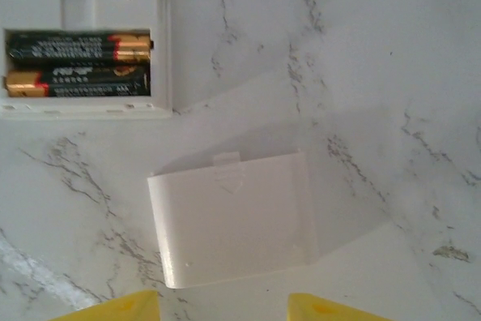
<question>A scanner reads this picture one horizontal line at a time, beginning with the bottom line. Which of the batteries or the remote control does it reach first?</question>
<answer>the batteries</answer>
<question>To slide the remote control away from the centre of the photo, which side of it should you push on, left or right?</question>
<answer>right</answer>
